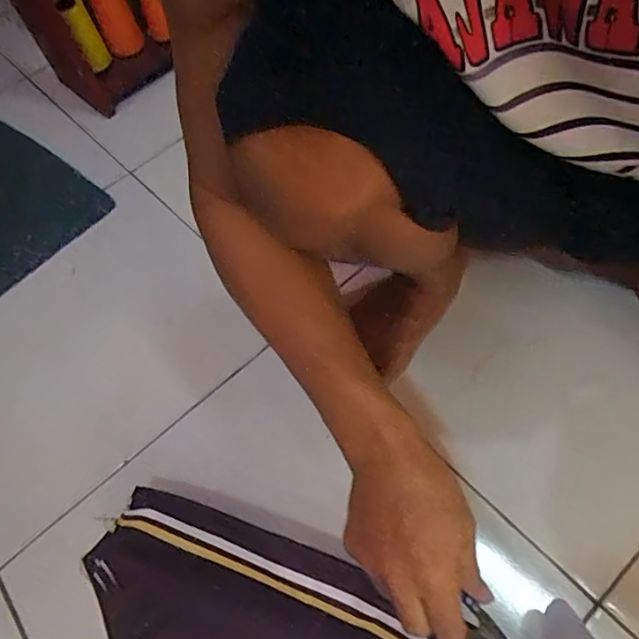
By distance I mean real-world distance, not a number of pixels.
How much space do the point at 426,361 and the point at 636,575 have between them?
0.261 m

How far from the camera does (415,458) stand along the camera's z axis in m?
0.354

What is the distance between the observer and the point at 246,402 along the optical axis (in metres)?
0.623

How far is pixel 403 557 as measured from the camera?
33.6 centimetres

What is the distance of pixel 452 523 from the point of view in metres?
0.346

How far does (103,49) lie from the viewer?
88.5cm

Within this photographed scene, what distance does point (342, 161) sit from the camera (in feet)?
0.817

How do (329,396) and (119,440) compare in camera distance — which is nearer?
(329,396)

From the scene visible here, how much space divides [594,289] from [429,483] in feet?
1.262

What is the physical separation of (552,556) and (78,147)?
0.976 metres

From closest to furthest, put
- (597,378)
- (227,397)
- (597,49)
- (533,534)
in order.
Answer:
(597,49), (533,534), (597,378), (227,397)

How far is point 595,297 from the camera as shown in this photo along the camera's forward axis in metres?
0.613

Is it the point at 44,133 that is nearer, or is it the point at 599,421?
the point at 599,421

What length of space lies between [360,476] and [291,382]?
0.277 meters

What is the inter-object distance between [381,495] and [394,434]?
0.128 feet

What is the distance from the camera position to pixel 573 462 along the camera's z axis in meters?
0.525

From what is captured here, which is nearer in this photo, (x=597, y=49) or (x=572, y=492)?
(x=597, y=49)

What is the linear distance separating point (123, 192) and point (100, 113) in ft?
0.483

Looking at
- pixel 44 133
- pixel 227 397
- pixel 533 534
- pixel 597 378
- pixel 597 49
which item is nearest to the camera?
pixel 597 49

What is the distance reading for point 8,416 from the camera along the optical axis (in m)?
0.659

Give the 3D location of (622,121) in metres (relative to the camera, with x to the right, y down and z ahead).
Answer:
(0.148, -0.097, 0.266)

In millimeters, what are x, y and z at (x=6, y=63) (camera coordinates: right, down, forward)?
(-552, -452, 941)

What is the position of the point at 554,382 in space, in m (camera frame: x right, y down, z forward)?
(0.245, 0.066, 0.572)
